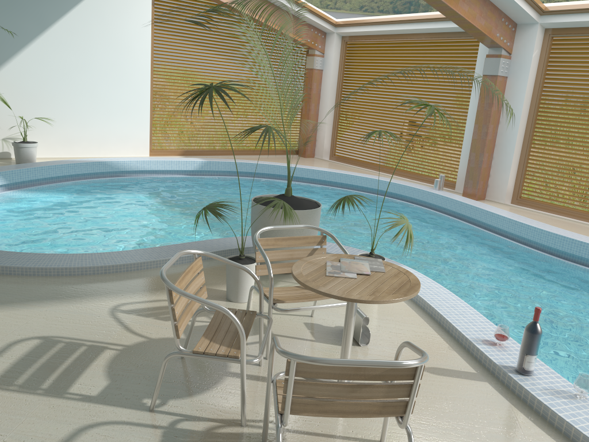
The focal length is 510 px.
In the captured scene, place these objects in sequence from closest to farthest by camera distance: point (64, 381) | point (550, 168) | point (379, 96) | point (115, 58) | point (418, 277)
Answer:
point (64, 381) < point (418, 277) < point (115, 58) < point (379, 96) < point (550, 168)

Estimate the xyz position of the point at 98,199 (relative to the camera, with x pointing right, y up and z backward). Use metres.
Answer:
(-3.07, 0.34, -7.99)

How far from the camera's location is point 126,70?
10.1 metres

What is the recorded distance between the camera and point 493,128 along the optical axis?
9.01 meters

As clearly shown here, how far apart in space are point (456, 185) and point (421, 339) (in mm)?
6752

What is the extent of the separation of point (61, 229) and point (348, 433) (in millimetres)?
4967

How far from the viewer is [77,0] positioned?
30.5 feet

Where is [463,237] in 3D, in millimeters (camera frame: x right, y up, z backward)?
(2542, -246, -7655)

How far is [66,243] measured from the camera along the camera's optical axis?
5847mm

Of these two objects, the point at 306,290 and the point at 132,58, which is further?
the point at 132,58

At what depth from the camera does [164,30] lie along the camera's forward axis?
35.5ft

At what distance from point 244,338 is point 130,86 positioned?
897 cm

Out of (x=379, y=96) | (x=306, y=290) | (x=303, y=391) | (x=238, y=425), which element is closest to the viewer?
(x=303, y=391)

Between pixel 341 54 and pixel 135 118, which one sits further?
pixel 341 54

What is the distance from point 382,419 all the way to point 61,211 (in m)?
5.88

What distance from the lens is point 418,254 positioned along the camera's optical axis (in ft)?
21.7

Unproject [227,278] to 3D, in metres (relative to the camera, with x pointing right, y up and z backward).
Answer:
(-0.53, -0.46, -4.03)

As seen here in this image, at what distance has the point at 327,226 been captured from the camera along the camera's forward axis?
7.59 meters

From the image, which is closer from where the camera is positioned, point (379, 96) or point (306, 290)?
point (306, 290)

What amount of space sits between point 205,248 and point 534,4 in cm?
664

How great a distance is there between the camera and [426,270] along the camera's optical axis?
602cm

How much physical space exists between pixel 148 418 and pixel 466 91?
9.31 metres

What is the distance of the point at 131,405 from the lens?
267 centimetres
